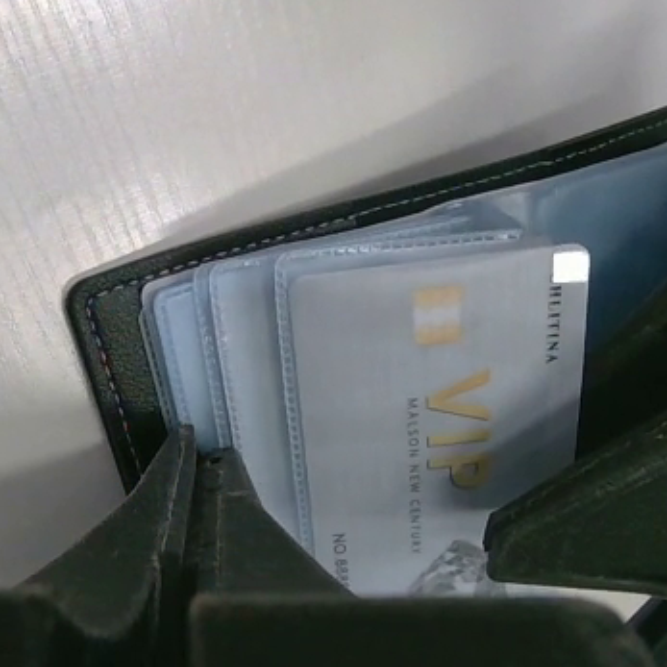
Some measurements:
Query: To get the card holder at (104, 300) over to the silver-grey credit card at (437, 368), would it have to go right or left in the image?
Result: right
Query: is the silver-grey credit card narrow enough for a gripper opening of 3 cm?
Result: no
